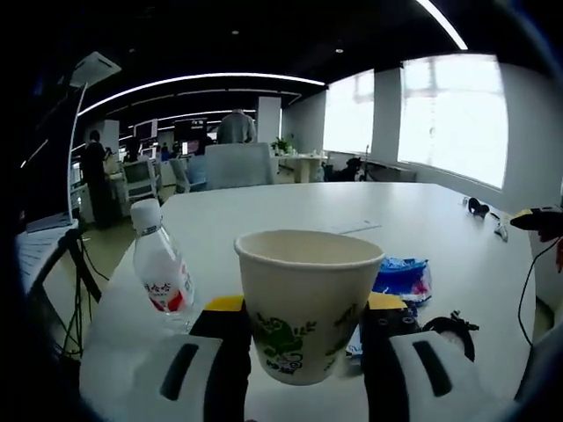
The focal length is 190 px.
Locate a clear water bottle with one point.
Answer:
(161, 267)

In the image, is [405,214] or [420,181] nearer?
[405,214]

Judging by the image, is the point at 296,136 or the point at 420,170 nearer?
the point at 420,170

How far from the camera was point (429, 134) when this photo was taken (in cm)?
192.4

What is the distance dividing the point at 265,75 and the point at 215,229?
3.942 m

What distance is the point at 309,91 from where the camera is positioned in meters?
4.541

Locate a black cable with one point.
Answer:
(454, 324)

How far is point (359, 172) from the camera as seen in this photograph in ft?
9.466

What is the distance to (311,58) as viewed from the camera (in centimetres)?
270.3

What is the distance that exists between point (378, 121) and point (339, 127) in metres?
1.216

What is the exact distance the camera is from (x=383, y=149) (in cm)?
273.2

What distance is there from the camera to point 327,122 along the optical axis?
407.1cm

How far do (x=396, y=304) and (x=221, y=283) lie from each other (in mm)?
283

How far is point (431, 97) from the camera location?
1.698 metres

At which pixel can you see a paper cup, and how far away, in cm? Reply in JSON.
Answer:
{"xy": [307, 304], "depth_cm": 6.5}

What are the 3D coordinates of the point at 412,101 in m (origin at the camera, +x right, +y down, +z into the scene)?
(1.701, -1.733, 2.020)

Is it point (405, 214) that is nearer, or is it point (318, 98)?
point (405, 214)

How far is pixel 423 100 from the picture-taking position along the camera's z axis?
1838mm

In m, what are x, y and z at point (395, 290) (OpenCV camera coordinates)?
(0.154, 0.118, 0.253)

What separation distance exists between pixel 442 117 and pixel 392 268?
2.639 metres
